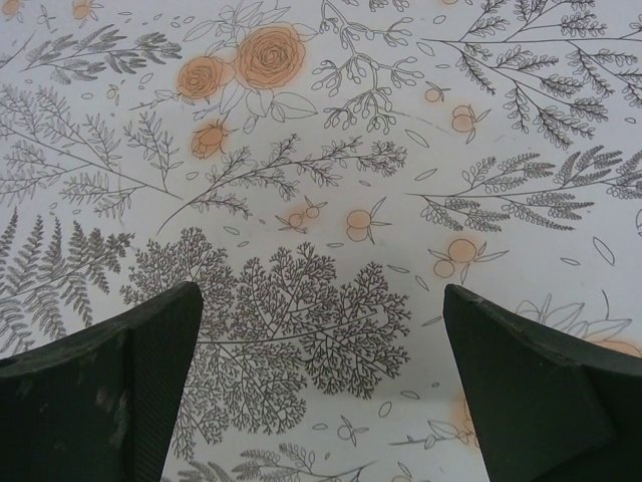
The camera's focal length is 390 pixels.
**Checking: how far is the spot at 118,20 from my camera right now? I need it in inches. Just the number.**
9.5

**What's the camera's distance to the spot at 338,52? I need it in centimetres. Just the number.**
20.4

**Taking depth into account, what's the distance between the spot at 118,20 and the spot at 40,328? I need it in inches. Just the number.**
7.4

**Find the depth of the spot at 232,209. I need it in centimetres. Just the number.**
19.9

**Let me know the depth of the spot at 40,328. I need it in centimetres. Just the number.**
21.0

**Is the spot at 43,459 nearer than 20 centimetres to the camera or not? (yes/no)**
Yes

